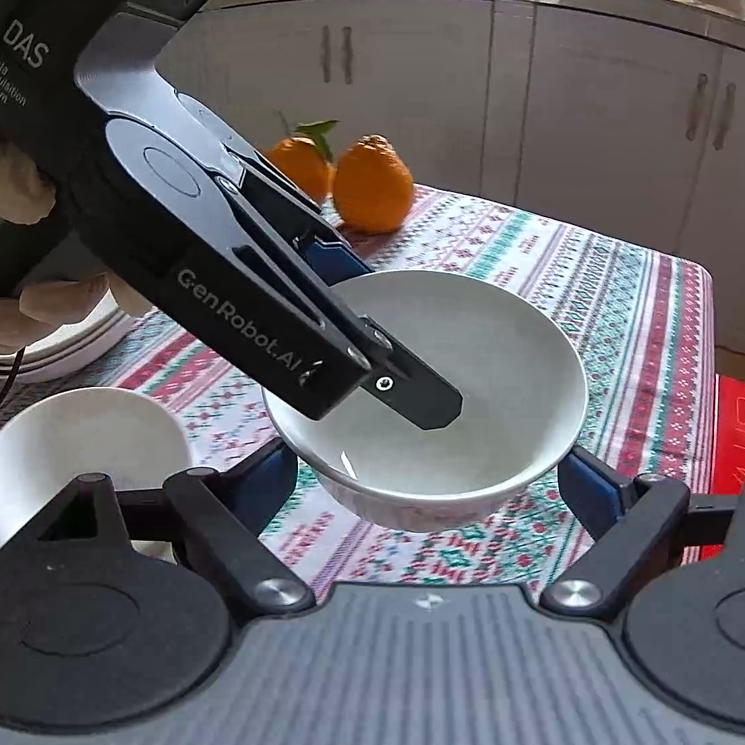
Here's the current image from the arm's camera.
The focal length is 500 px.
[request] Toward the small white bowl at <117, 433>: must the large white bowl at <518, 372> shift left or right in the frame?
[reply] left
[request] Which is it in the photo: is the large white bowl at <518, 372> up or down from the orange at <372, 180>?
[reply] down
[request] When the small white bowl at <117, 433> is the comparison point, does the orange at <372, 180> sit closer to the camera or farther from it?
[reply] farther
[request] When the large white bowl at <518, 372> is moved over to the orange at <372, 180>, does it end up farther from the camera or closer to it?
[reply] farther
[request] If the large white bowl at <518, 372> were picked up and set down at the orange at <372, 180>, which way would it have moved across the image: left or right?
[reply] left
